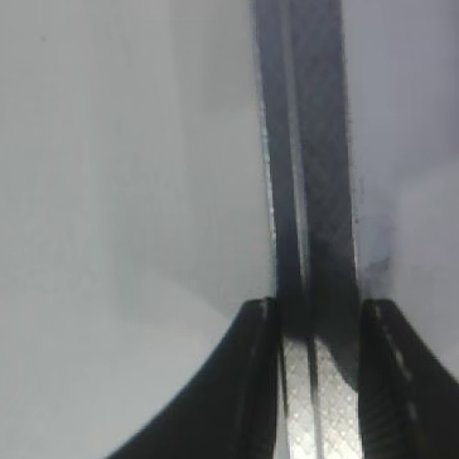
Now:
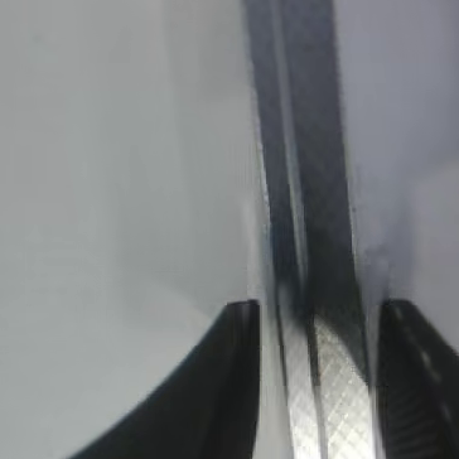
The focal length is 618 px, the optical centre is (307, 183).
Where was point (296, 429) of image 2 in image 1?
[294, 446]
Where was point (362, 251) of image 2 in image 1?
[364, 264]
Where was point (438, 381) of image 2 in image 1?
on the gripper
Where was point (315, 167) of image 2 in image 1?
[315, 177]
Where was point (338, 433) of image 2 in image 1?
[336, 451]
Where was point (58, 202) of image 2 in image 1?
[53, 211]
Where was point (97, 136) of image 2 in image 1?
[94, 144]
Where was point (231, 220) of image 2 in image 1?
[229, 230]
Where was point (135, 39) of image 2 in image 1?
[133, 46]
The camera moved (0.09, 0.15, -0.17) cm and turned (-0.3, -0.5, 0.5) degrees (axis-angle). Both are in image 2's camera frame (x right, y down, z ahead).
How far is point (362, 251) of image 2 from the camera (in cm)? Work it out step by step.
Same point in image 1: (364, 264)
Lens distortion: small
Without the rotation = (364, 264) rotated by (0.3, 0.5, -0.5) degrees = (370, 260)
Disparity in y = 260 - 251 = 9 px, too small to triangulate
Depth by eye ≈ 12.2 cm
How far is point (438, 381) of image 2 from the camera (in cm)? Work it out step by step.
Same point in image 1: it moves with the camera, so can't triangulate
Depth by eye ≈ 8.7 cm
